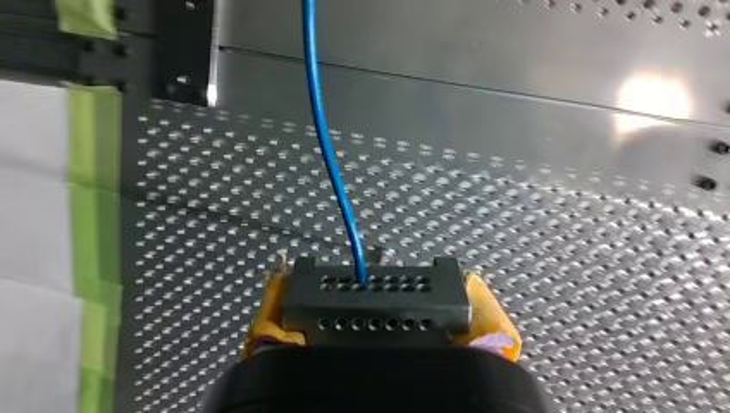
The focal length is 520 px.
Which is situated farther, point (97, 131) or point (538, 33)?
point (97, 131)

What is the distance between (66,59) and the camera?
1.496 ft

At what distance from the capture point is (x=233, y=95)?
0.444 metres

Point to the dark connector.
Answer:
(376, 293)

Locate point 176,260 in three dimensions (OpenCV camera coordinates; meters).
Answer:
(-0.184, 0.038, 0.501)

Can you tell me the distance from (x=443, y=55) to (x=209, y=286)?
30.4cm

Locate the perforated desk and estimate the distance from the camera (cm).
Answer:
(536, 226), 44.6 cm

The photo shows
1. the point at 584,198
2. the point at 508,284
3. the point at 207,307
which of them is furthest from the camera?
the point at 207,307

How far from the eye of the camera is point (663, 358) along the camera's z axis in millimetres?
471

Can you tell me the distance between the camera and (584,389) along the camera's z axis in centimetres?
49.0

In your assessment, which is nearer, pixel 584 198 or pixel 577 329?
pixel 584 198

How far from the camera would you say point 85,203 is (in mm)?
493

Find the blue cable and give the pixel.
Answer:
(329, 155)

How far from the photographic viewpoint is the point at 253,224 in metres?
0.479

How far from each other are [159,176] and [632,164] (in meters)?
0.408

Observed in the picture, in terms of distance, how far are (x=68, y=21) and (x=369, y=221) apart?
0.308m

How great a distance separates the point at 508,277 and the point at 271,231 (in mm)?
220

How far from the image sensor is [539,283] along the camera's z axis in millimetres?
462

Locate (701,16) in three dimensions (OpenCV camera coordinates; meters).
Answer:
(0.246, -0.151, 0.381)

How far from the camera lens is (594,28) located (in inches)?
15.47
